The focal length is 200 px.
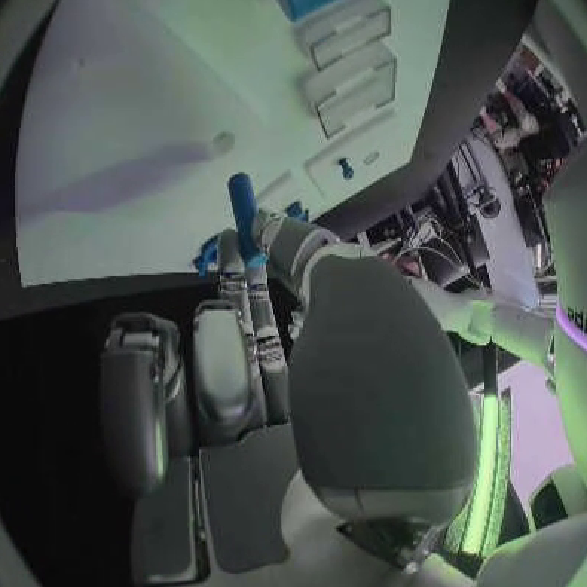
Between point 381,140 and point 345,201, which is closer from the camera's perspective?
point 381,140

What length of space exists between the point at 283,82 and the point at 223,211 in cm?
13.5

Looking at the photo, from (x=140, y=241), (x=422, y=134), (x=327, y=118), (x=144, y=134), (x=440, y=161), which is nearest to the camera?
(x=144, y=134)

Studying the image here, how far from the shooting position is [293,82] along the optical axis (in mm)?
113

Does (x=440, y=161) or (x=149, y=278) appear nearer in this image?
(x=149, y=278)

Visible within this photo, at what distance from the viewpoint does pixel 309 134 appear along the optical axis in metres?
0.169

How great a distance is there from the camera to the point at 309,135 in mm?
171

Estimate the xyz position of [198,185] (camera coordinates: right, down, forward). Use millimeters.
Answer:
(-85, -78, 159)

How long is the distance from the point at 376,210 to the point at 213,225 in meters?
0.444

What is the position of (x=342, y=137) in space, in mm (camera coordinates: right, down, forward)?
(50, -132, 183)

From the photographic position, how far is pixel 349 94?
121mm

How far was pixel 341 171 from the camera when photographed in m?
0.243

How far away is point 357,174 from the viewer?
26.9 centimetres

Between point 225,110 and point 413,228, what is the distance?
134.4 cm

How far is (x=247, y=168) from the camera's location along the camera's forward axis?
17.5cm

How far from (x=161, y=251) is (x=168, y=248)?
0.033 ft

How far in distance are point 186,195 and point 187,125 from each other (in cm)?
6.4

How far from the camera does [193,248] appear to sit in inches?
9.92

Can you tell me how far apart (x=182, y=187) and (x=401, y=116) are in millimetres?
243

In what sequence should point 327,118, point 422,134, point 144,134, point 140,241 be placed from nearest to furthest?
point 144,134
point 327,118
point 140,241
point 422,134

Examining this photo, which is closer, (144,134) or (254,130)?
(144,134)

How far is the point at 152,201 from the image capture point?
0.141 metres

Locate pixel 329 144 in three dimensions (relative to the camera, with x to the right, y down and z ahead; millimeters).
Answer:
(37, -129, 192)
